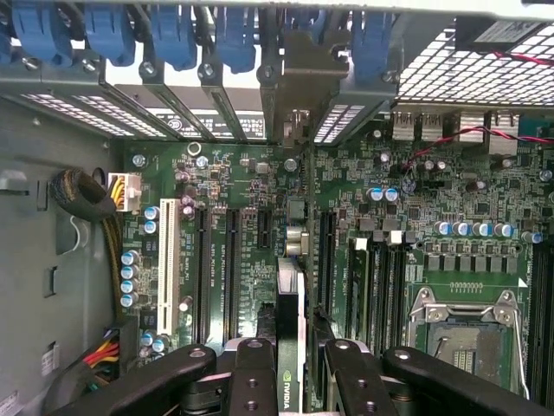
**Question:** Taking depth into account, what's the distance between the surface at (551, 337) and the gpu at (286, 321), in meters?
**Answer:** About 0.207 meters.

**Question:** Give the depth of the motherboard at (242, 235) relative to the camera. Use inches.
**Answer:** I'd estimate 8.9 inches.

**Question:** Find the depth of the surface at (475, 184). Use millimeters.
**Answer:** I'd estimate 217 millimeters.

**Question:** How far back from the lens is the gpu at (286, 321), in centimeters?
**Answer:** Approximately 13.3 centimeters.

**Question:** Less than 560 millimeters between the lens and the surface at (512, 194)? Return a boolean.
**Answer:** true

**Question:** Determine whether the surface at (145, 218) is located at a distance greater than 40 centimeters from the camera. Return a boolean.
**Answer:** false

